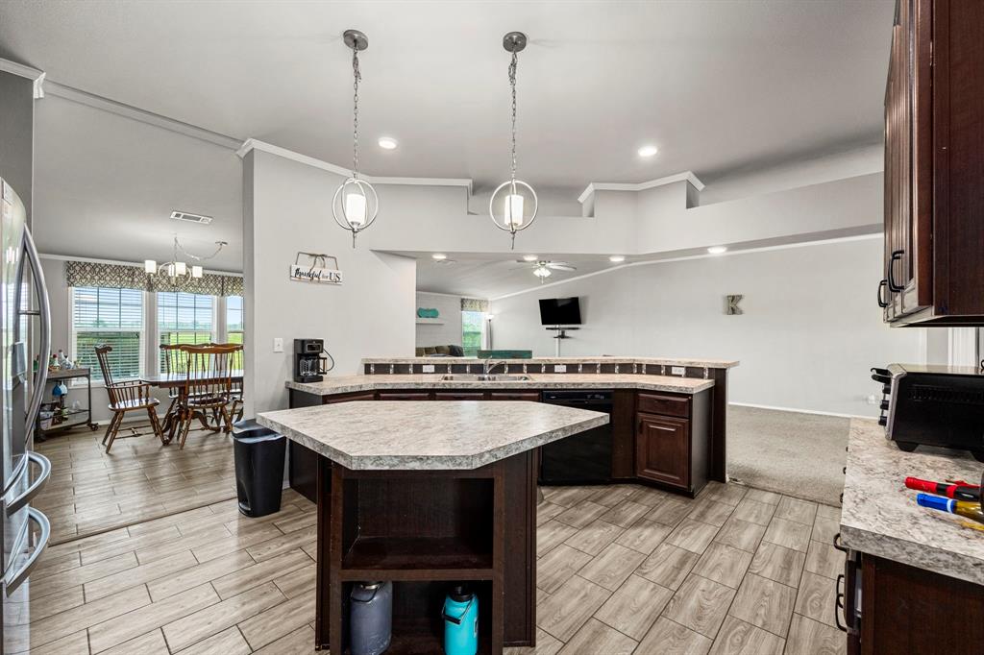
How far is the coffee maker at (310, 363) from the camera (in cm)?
331.6
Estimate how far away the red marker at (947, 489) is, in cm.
97.2
